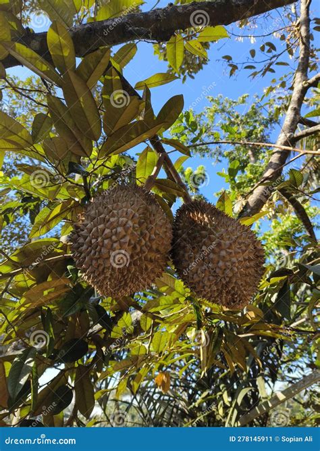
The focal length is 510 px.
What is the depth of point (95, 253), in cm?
79.2
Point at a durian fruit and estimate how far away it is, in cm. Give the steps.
Position in the image: (121, 241)
Edges: (107, 295), (138, 186)
Size in the image = √((138 - 107)² + (295 - 186)²) = 113 px
Physical size ≈ 18.1 cm
Depth = focal length · physical size / size in the image = 510 · 18.1 / 113 = 81.7 cm
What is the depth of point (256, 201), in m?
1.23
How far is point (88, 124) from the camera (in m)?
0.80
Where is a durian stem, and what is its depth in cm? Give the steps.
Position in the image: (158, 146)
Edges: (115, 69), (188, 201)
Size in the image = √((188 - 115)² + (201 - 69)²) = 151 px
Physical size ≈ 28.5 cm
Depth = focal length · physical size / size in the image = 510 · 28.5 / 151 = 96.3 cm
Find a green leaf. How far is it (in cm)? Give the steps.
Position in the image: (82, 105)
Edges: (67, 72), (96, 140)
Size in the image = √((96 - 67)² + (140 - 72)²) = 74 px
Physical size ≈ 11.5 cm
Depth = focal length · physical size / size in the image = 510 · 11.5 / 74 = 79.3 cm
